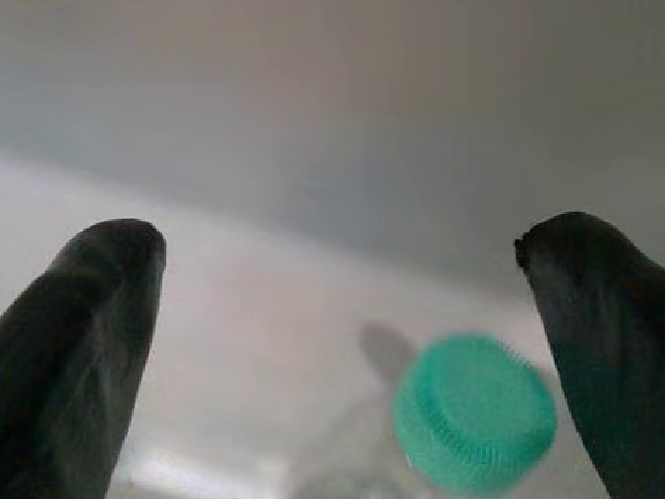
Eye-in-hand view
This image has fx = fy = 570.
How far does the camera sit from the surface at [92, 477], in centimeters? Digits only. 7.1
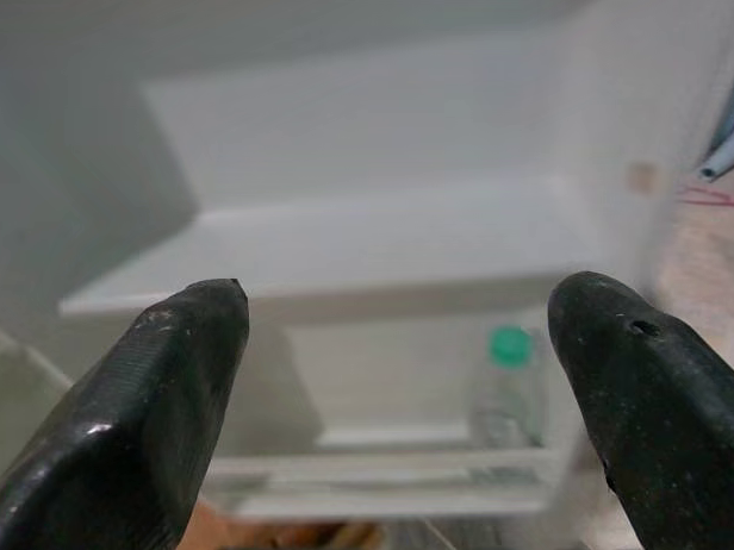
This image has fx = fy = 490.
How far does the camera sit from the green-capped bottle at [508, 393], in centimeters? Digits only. 36.6
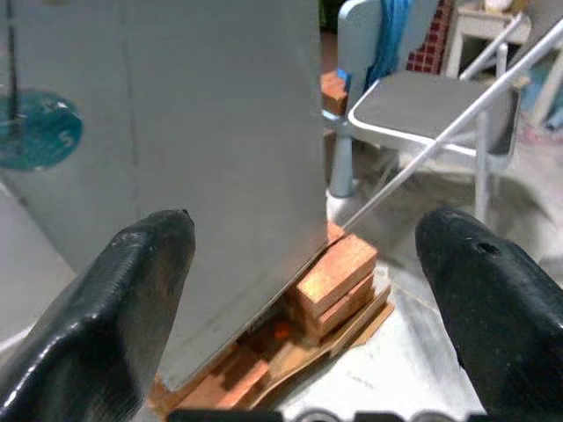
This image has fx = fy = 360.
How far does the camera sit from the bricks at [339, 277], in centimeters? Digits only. 78.3
